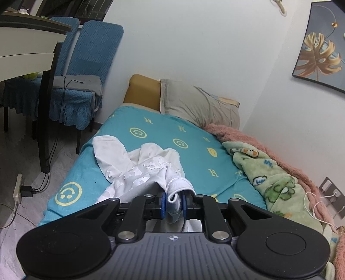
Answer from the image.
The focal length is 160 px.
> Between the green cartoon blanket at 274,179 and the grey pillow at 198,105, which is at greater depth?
The grey pillow
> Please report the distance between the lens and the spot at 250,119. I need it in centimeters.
141.0 centimeters
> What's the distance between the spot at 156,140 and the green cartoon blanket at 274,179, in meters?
0.569 meters
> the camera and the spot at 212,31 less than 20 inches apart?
No
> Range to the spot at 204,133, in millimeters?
1029 millimeters
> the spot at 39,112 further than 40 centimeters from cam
Yes
